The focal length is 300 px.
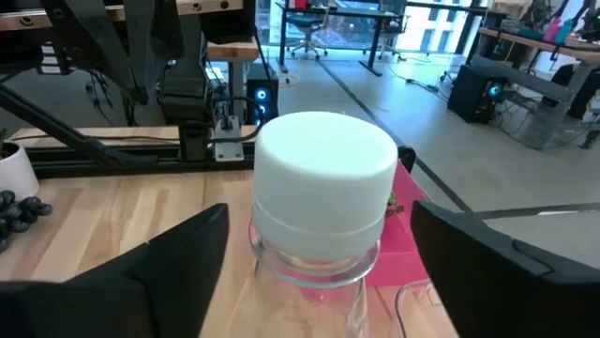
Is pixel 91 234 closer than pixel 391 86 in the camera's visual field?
Yes

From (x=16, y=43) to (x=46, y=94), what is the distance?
3370 mm

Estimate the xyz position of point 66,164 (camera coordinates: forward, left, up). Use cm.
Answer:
(50.4, 38.8, 0.2)

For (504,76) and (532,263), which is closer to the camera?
(532,263)

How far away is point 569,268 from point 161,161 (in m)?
0.560

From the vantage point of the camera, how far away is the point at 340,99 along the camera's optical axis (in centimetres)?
341.3

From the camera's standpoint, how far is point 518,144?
2820 millimetres

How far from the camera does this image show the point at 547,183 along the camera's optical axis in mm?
2255

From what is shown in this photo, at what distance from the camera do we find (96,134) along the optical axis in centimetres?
62.0

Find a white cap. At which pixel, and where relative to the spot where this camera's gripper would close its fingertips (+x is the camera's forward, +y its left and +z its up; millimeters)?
(322, 178), offset (-56, 6, 16)

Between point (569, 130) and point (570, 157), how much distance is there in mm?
329

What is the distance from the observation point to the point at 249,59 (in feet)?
4.640

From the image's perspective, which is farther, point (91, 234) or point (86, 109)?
point (86, 109)

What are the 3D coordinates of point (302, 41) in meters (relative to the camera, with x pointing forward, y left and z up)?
(4.612, -0.058, 1.878)

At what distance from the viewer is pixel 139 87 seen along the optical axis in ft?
0.529

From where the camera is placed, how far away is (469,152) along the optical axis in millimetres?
2588

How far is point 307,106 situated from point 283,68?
1.293 metres

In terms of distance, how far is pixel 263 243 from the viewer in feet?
0.219
